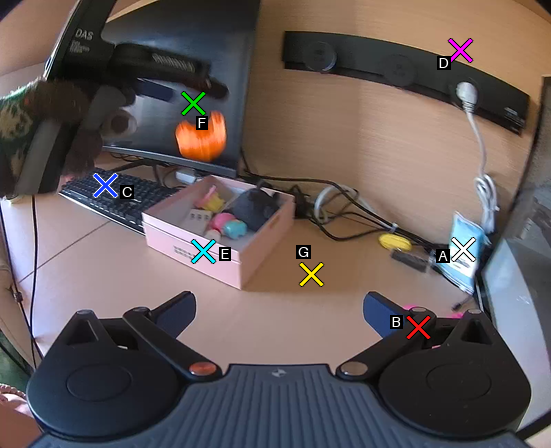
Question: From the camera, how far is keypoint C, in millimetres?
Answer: around 518 mm

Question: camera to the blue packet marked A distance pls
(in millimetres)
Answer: around 368 mm

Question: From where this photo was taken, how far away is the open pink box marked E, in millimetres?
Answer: around 356 mm

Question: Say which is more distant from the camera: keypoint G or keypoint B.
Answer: keypoint G

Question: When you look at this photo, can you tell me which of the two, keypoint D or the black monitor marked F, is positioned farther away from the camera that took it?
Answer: the black monitor marked F

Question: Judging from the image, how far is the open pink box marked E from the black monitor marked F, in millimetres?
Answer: around 312 mm

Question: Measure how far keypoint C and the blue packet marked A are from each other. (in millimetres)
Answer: around 766 mm

